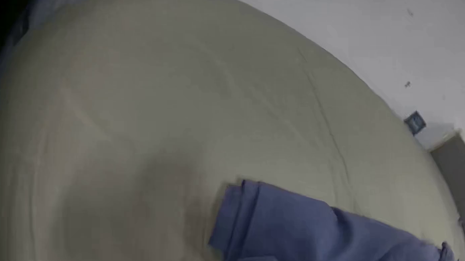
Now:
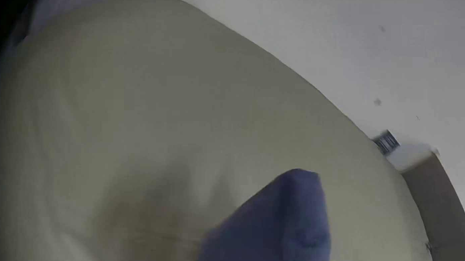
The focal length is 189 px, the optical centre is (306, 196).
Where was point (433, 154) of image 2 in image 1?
[457, 133]
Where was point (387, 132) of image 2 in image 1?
[416, 112]
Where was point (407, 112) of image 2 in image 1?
[435, 95]
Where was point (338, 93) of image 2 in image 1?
[374, 76]
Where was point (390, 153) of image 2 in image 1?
[418, 133]
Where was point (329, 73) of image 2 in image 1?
[366, 57]
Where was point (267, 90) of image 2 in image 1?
[333, 75]
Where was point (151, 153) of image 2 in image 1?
[289, 140]
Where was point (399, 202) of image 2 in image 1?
[434, 180]
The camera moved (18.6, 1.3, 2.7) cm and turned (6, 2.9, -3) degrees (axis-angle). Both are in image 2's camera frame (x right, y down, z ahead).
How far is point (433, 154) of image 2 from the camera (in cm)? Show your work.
Same point in image 1: (457, 133)
Lens distortion: too large to triangulate
Estimated depth ≈ 114.8 cm
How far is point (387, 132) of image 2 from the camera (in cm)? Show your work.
Same point in image 1: (416, 112)
Lens distortion: too large to triangulate
Estimated depth ≈ 112.5 cm
